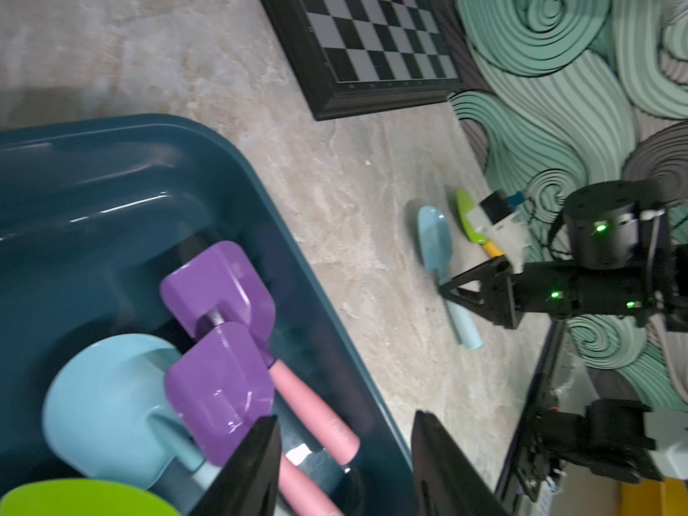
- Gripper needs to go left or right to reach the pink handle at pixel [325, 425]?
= left
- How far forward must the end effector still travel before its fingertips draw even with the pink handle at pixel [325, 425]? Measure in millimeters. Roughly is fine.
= 96
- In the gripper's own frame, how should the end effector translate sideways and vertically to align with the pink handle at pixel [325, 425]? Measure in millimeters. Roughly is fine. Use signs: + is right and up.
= -17, -138
